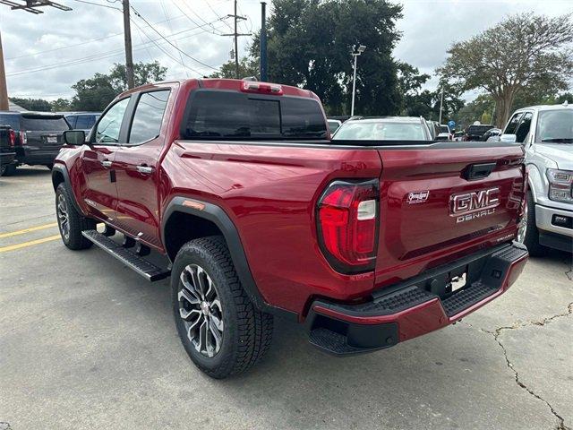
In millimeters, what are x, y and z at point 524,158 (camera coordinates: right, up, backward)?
(1628, 389, -2920)

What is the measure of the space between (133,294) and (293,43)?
122ft

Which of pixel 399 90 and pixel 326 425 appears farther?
pixel 399 90

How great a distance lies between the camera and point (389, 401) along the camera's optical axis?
248 cm

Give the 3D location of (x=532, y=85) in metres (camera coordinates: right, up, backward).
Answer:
(19.44, 10.23, -33.72)

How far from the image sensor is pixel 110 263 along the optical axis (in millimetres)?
4816

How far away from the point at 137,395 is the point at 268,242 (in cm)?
126

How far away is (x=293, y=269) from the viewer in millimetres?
2072

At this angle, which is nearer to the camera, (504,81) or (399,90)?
(504,81)

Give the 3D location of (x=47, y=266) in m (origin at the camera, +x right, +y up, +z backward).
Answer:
(-2.65, -0.57, -4.74)

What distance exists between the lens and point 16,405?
95.0 inches

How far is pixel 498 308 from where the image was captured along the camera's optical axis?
3.76 metres

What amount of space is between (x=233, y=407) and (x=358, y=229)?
132 centimetres

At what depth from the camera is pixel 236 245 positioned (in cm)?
232

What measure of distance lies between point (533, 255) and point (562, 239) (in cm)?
69

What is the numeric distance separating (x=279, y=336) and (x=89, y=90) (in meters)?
73.8

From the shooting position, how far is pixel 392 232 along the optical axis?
2.01m

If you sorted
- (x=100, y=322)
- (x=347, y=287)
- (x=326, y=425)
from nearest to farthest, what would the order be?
(x=347, y=287) → (x=326, y=425) → (x=100, y=322)

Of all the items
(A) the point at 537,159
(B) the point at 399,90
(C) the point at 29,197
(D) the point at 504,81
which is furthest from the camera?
(B) the point at 399,90

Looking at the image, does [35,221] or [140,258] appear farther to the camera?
[35,221]

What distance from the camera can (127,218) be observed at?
375 centimetres

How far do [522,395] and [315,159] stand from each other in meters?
1.96

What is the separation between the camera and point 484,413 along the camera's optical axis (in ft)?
7.86
